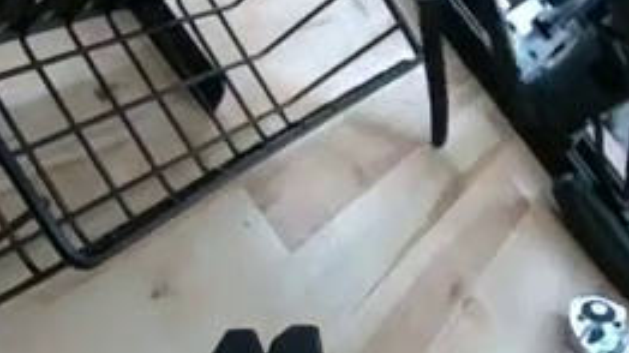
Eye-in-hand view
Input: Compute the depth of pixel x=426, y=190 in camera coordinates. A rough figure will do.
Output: 52 cm.
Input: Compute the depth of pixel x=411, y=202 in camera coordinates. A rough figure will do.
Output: 50 cm.
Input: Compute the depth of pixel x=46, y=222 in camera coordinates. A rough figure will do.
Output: 20 cm.
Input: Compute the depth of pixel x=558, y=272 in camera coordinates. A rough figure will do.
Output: 58 cm.
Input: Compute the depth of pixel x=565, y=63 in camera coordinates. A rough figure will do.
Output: 65 cm.
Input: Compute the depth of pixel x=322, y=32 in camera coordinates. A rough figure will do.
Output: 53 cm.
